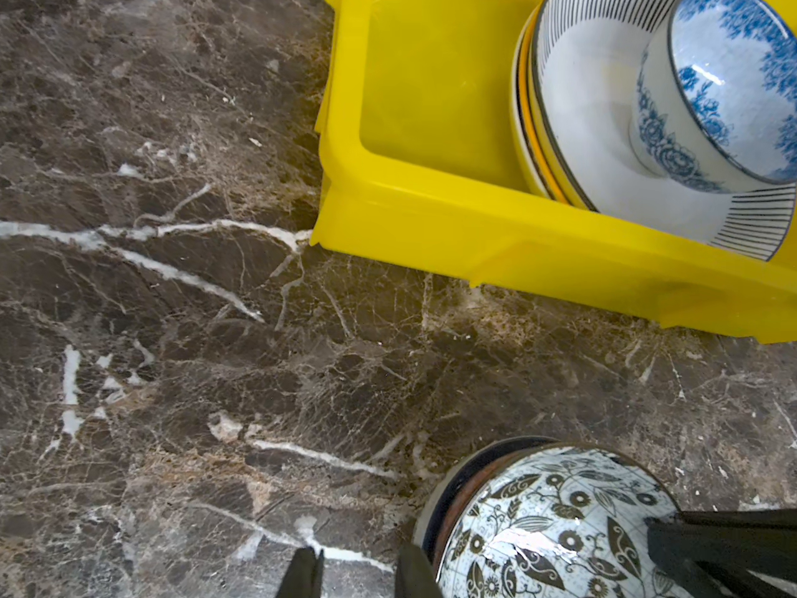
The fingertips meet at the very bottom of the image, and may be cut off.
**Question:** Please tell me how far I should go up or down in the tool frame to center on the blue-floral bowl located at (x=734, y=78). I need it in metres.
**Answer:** up 0.106

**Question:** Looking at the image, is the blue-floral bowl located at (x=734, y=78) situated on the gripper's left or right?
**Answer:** right

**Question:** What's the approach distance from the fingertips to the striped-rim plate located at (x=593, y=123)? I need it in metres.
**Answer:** 0.237

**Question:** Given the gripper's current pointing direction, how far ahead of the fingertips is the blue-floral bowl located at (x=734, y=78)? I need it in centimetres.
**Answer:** 25.1

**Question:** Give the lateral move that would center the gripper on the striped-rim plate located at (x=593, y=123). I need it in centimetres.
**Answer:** right 15.7

